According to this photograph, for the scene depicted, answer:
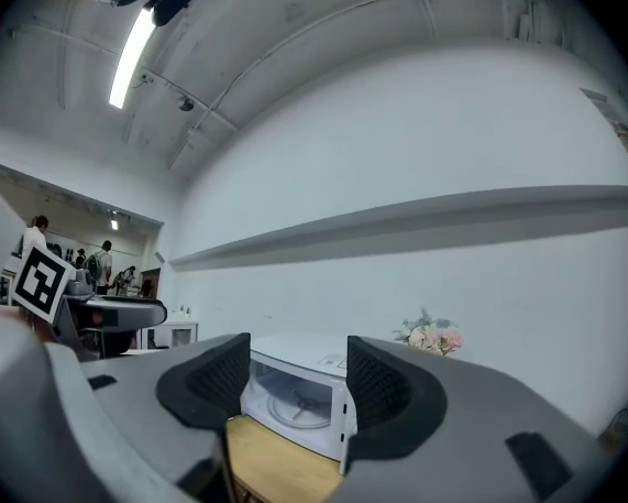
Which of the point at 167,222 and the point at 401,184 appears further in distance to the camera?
the point at 167,222

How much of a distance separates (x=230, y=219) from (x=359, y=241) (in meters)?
0.998

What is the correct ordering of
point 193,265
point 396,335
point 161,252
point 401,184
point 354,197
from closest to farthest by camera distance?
1. point 396,335
2. point 401,184
3. point 354,197
4. point 193,265
5. point 161,252

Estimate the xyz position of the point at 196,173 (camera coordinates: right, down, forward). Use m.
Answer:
(-2.002, -1.384, 2.326)

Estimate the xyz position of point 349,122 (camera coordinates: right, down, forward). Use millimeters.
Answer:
(217, -749, 834)

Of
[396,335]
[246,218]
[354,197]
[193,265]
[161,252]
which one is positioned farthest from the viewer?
[161,252]

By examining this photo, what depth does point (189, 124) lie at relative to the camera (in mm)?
1604

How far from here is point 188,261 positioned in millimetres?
1885

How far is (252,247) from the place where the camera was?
4.031 feet

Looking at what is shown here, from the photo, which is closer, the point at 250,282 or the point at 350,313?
the point at 350,313

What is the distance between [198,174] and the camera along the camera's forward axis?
220.7cm

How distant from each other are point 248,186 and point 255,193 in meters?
0.161

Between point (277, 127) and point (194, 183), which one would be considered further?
point (194, 183)

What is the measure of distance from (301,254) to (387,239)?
477 millimetres

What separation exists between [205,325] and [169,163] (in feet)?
9.275

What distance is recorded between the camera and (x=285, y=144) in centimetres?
109.1

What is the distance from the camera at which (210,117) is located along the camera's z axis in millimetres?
1488

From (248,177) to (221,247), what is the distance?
0.616 metres

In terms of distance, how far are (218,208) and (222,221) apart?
0.780 ft

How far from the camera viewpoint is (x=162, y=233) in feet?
7.073

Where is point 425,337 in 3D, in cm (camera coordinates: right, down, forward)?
(30.9, 23.0, 38.3)

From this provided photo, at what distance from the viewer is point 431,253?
634 mm

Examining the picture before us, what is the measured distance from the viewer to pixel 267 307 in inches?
39.51
